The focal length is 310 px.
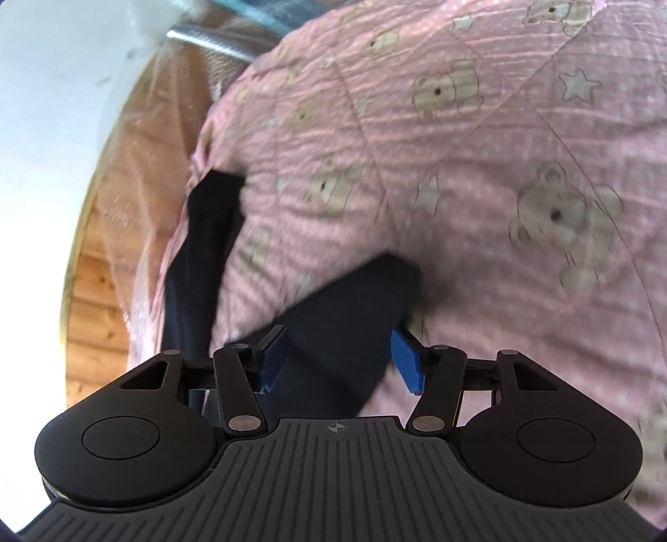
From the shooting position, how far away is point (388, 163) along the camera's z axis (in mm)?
222

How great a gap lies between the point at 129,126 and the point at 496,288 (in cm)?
70.2

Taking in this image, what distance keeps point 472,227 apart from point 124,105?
708mm

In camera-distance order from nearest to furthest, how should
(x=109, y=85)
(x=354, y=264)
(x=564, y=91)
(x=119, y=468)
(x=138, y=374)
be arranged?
(x=119, y=468) < (x=138, y=374) < (x=564, y=91) < (x=354, y=264) < (x=109, y=85)

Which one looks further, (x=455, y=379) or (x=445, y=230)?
(x=445, y=230)

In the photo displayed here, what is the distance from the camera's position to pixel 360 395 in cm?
18.0

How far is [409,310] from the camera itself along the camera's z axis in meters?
0.181

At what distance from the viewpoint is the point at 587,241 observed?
0.385 ft

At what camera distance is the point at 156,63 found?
0.503m

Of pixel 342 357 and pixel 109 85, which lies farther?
pixel 109 85

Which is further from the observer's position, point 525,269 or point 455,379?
point 525,269

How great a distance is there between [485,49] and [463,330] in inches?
8.12

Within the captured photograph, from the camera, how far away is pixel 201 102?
0.587 m

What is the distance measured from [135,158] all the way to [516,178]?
65.6 centimetres

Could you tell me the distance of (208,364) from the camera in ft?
0.296

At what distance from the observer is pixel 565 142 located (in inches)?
5.06

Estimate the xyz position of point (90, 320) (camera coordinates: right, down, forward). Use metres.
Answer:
(-0.468, 0.079, 0.447)

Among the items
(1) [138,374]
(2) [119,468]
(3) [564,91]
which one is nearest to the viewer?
(2) [119,468]

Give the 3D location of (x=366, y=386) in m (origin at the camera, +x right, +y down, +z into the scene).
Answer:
(0.016, 0.064, 0.179)

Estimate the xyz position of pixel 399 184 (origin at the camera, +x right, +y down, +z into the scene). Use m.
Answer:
(0.042, -0.066, 0.212)

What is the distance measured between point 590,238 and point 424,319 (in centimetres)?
10.6

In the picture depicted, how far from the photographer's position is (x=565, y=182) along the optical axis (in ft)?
0.421

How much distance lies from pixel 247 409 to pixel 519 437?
0.197ft
